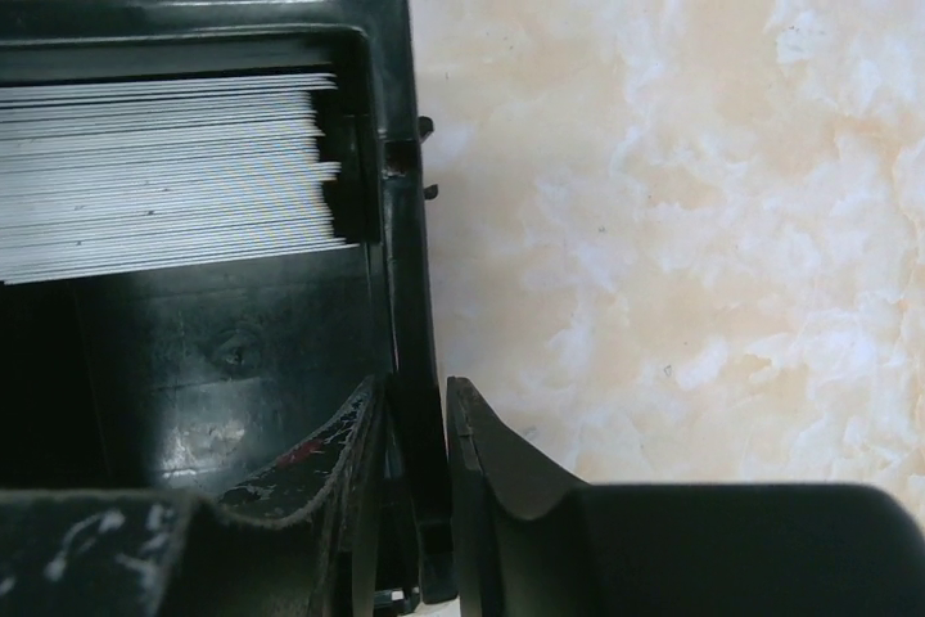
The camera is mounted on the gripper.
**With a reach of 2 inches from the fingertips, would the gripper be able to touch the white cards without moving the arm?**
no

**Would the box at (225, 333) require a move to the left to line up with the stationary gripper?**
no

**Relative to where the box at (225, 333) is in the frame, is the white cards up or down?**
up

